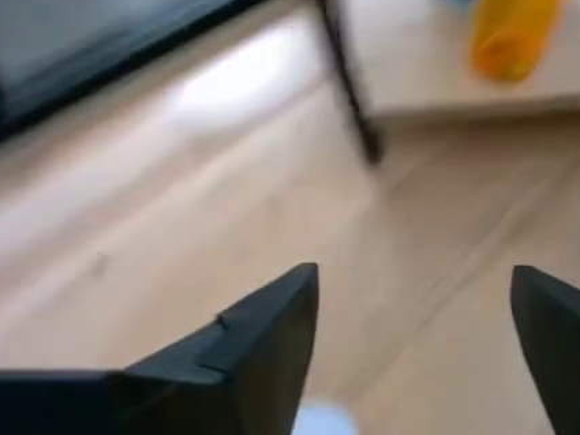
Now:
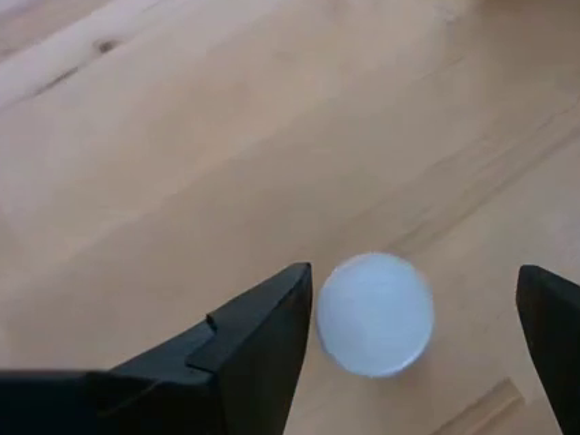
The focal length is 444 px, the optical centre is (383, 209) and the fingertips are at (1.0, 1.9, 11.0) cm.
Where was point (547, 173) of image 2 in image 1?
[454, 311]
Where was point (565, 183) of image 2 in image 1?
[468, 317]
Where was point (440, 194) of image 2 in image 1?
[374, 340]
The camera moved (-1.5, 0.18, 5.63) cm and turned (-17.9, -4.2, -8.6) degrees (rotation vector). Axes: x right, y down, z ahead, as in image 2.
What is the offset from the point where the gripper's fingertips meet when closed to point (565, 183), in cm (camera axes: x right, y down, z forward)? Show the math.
In image 1: (468, 317)
Lens distortion: small
Corrected for the turn = (468, 317) rotated by (17.9, 4.2, 8.6) degrees = (493, 191)
Disparity in x = 493 − 565 = -72 px
Pixels from centre = 493 − 383 = 110 px
Depth = (focal length × move right − pixels from centre × move ahead) / disparity = (444 × (-1.5) − 110 × 5.63) / (-72) = (-666 − 619.3) / (-72) = -1285.3 / (-72) = 17.9 cm
Right of the camera = (x − centre x) × depth / focal length = (565 − 383) × 17.9 / 444 = 7.3 cm
Down from the camera = (y − centre y) × depth / focal length = (183 − 209) × 17.9 / 444 = -1.0 cm
Offset = (right, down, depth) − fingertips = (7.3, -1.0, 17.9) − (1.0, 1.9, 11.0) = (6.3, -2.9, 6.9) cm
Would closing now pinch that exact spot? no
